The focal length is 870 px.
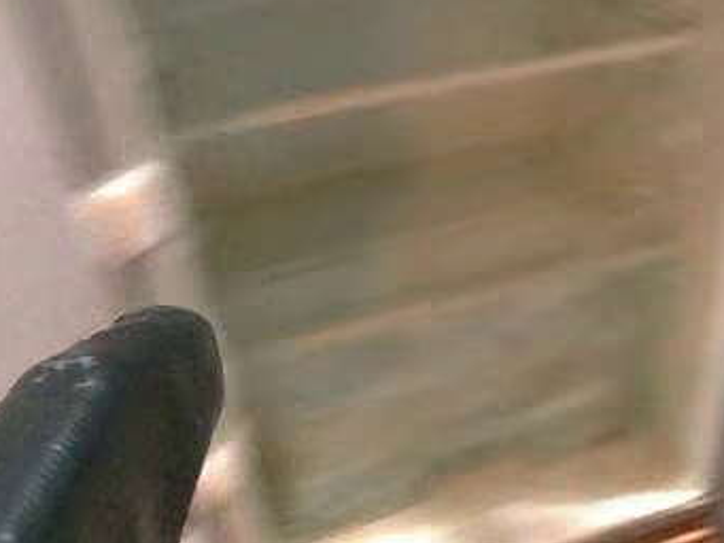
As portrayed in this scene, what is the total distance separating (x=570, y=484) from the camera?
768mm

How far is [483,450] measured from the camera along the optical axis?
76.6cm

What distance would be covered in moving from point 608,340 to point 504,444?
133 millimetres

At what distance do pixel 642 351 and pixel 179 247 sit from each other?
1.444ft

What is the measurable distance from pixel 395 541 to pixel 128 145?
44.0 centimetres

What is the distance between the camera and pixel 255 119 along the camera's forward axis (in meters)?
0.54

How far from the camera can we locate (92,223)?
458 millimetres

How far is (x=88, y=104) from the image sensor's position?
1.414 feet

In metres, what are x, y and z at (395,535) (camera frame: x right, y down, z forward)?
(0.030, 0.231, 0.747)

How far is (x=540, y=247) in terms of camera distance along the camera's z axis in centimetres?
79.1

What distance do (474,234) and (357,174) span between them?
134mm

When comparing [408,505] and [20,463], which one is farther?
[408,505]

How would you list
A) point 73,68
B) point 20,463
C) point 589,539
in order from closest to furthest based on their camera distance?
point 20,463 → point 73,68 → point 589,539

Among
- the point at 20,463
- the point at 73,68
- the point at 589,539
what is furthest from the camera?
the point at 589,539

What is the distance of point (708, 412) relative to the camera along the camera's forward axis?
704 millimetres

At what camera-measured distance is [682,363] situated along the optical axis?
72.0 cm

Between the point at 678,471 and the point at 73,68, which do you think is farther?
the point at 678,471

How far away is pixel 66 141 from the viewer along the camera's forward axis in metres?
0.43

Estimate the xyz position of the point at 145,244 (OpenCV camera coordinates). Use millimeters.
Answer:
(-114, -14, 472)

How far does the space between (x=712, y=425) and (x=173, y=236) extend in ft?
1.56

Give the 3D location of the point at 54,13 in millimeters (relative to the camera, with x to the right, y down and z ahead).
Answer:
(-138, -116, 408)

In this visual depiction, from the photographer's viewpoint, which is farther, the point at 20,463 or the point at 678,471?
the point at 678,471
